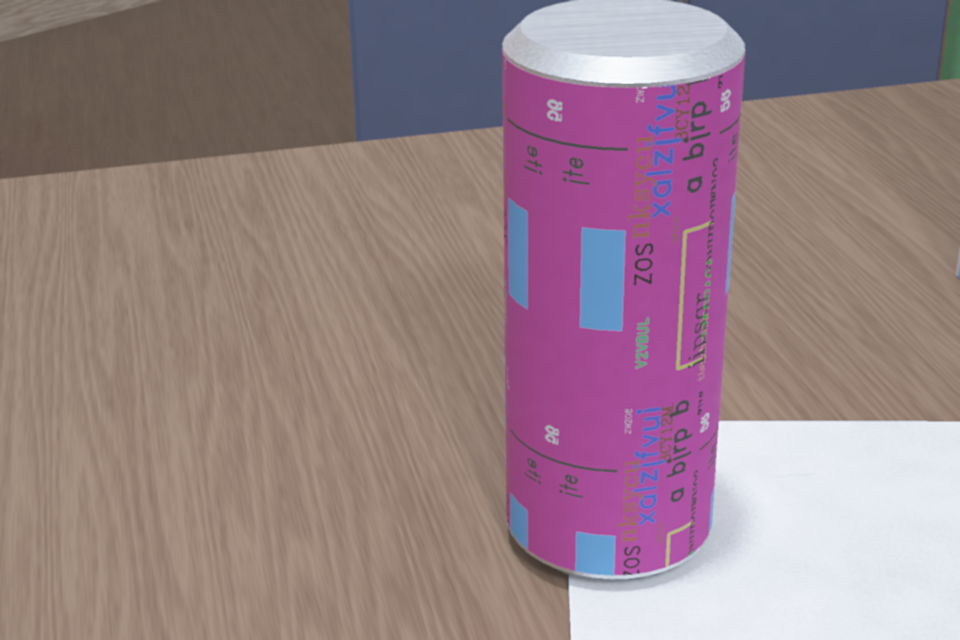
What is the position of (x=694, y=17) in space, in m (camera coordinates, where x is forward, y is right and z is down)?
(0.331, 0.048, -0.067)

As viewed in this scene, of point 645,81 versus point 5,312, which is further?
point 5,312

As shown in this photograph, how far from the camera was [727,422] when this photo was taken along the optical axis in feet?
1.423

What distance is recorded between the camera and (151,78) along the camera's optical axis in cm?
280.7

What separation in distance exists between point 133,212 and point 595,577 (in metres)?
0.290

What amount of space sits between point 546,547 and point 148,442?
0.433ft

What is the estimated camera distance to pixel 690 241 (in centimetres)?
32.5

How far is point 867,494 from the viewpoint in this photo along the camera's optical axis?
400 millimetres

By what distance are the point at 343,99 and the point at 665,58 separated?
2.421m

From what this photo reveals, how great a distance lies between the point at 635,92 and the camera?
12.02 inches

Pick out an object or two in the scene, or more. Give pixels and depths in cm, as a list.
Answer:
- can (616, 279): 32.5 cm

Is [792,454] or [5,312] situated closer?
[792,454]

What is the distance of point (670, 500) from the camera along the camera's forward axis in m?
0.356

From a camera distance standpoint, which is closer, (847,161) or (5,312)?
(5,312)

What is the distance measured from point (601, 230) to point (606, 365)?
33 millimetres

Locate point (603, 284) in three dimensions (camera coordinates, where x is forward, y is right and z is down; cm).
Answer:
(32.6, 2.7, -0.8)

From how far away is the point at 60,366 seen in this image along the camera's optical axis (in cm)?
47.3

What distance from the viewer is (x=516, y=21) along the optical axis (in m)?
1.690
